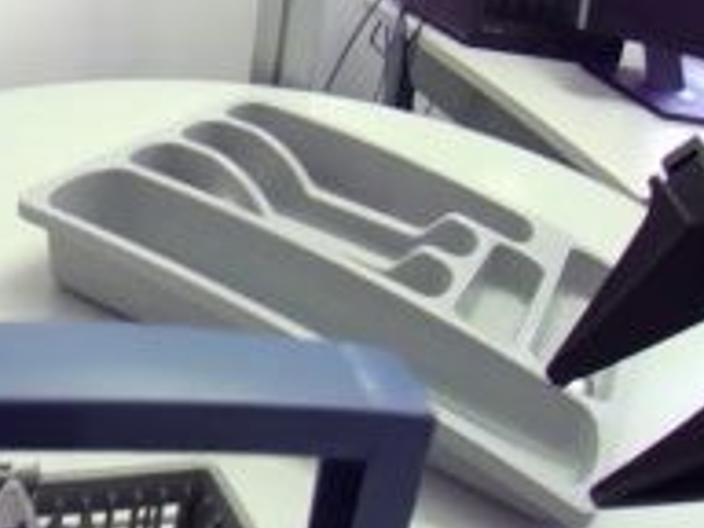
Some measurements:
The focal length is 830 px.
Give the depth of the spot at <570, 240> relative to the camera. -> 62.0 centimetres
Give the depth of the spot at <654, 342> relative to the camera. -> 30.3 centimetres
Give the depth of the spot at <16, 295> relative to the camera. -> 46.7 centimetres
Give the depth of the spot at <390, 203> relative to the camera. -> 66.0 centimetres
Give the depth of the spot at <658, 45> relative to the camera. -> 120.0 centimetres
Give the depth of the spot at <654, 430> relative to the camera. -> 50.7 centimetres
